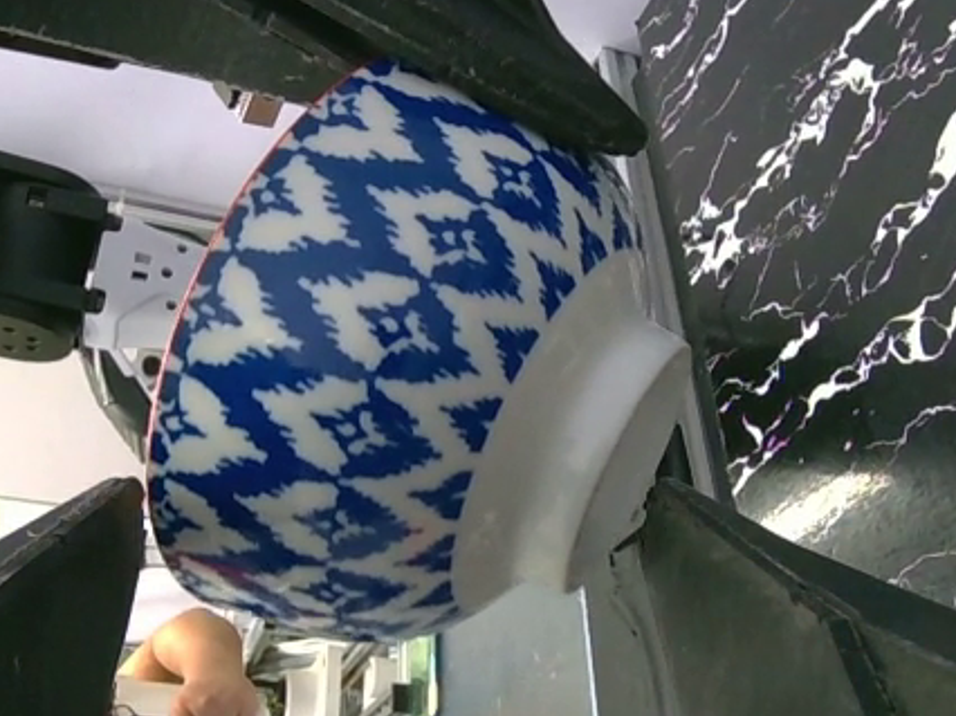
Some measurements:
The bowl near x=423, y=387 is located 1.4 inches from the end effector's fingertips.
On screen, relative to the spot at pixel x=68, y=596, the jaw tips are higher.
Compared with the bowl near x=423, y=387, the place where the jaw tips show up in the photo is lower.
